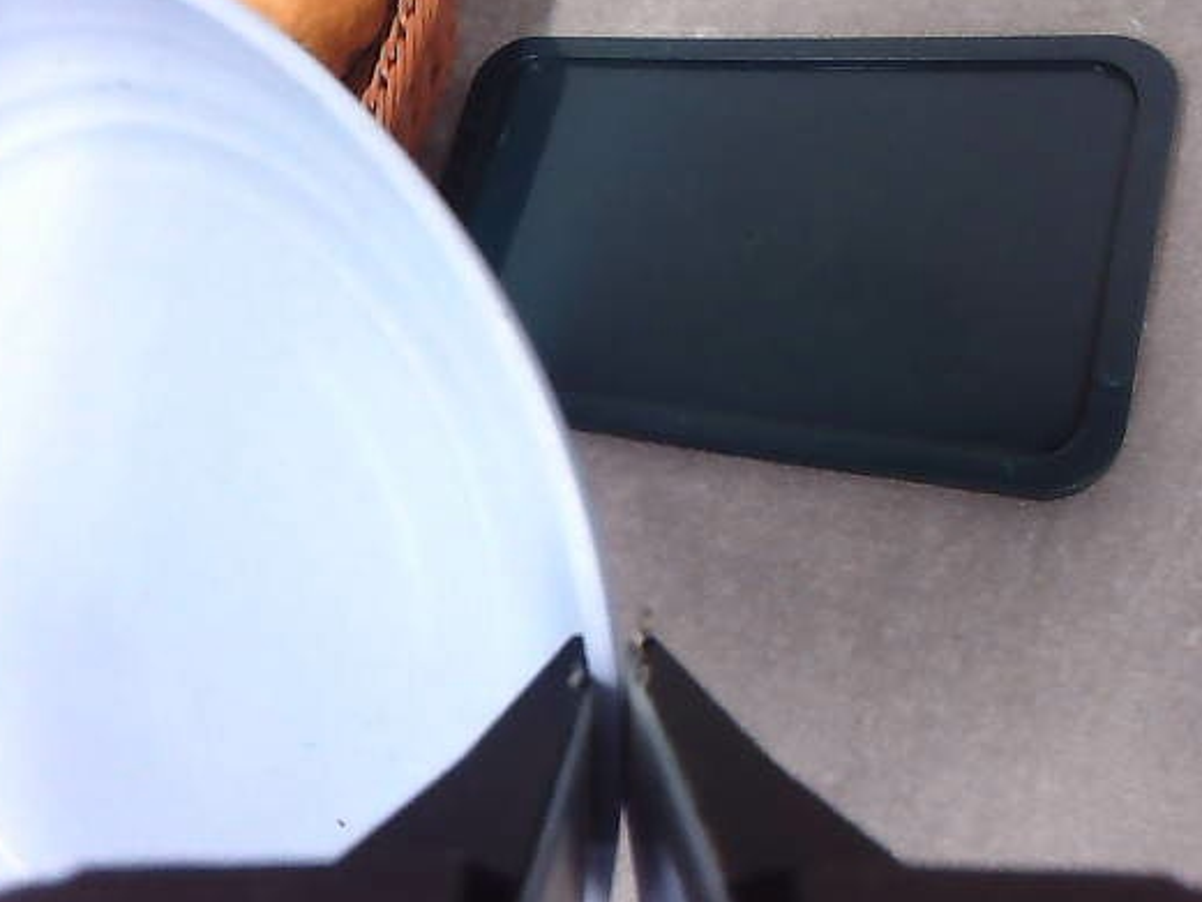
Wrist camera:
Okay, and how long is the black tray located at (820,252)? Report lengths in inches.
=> 10.4
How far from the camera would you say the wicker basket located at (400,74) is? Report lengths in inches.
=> 14.9
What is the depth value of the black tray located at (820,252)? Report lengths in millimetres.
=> 369
